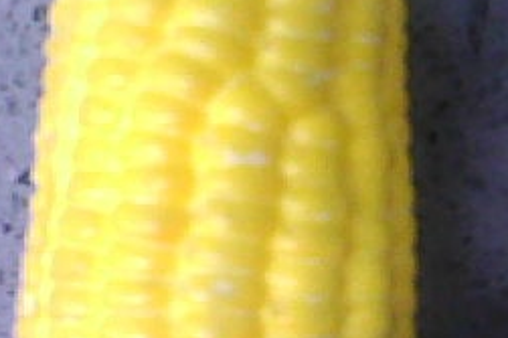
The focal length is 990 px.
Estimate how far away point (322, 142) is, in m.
0.10
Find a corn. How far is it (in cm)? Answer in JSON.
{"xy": [215, 320], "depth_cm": 9.4}
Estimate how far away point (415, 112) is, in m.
0.14
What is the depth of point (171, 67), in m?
0.10
